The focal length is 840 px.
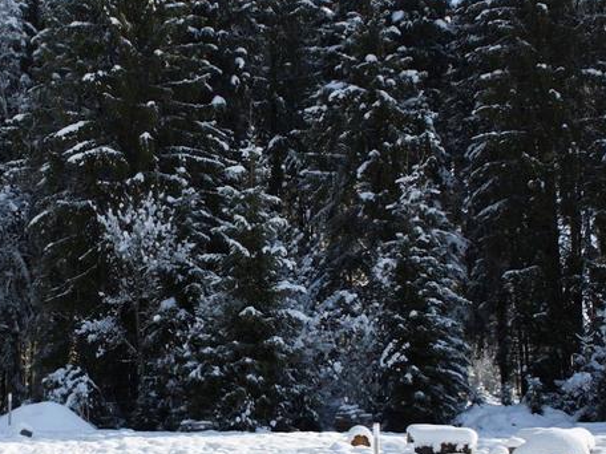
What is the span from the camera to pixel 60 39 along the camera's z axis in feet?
74.5

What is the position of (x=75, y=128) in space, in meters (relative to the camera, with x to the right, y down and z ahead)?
(-5.86, -2.56, 21.21)

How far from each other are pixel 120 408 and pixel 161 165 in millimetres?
6750

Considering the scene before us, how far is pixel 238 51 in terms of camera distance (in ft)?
83.9

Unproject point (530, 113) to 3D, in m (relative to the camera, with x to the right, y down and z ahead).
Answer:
(5.74, -2.88, 23.07)

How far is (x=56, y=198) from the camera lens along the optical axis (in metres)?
21.3

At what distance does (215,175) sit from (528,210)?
26.6 ft

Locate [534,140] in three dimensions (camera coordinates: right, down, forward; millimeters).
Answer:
(5854, -2201, 23097)

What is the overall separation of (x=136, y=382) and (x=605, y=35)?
1489 centimetres

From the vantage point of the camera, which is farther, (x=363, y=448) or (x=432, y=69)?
(x=432, y=69)

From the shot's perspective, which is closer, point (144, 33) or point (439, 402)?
point (439, 402)

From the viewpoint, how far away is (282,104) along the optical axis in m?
26.9

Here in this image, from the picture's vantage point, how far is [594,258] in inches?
886

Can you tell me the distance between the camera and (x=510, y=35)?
23.4 metres

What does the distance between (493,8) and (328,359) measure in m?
10.3

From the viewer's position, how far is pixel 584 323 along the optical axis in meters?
22.1

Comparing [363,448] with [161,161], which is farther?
[161,161]

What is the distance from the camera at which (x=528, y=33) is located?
78.4 ft

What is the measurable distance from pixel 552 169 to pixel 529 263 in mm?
2471

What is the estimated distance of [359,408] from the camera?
20881mm

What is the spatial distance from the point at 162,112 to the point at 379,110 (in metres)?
5.98

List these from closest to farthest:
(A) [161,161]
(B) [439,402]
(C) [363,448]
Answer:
(C) [363,448] < (B) [439,402] < (A) [161,161]

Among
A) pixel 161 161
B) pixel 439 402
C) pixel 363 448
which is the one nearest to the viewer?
pixel 363 448
